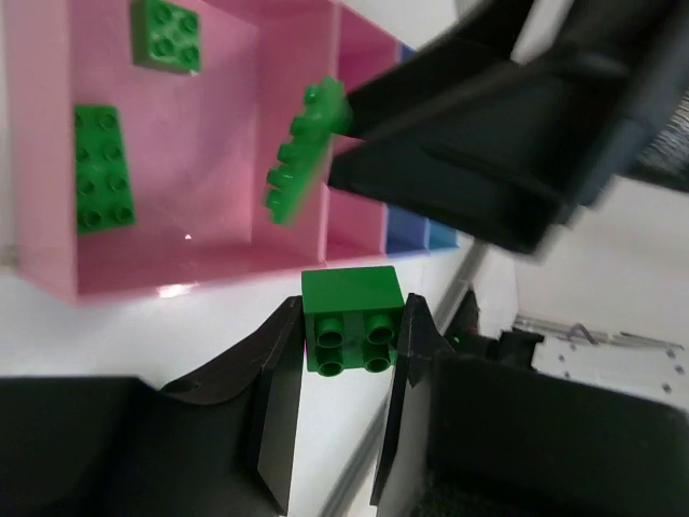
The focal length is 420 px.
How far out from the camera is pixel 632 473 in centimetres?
2.9

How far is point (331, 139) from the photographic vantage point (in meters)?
0.17

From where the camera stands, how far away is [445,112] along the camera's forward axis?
0.13 m

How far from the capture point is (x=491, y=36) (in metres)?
0.18

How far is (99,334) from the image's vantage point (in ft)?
0.79

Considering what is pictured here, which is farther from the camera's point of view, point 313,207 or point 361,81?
point 361,81

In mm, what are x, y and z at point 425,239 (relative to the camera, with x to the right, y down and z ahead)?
(75, -21, 392)

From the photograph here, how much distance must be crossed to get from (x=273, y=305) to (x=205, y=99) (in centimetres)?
16.4

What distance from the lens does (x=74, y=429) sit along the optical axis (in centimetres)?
3.7

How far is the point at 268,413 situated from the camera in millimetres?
89

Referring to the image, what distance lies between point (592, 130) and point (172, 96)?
8.88 inches

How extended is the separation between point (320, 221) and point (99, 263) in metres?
0.13

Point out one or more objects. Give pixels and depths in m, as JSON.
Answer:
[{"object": "green two-by-two brick", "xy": [352, 293], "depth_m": 0.130}]

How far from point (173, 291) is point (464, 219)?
0.426 feet

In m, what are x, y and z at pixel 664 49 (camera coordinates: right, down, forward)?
(0.084, -0.056, 0.110)

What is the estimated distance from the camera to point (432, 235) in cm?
44.5

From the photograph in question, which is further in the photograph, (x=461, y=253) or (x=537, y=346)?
(x=461, y=253)

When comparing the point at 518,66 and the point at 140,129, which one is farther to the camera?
the point at 140,129
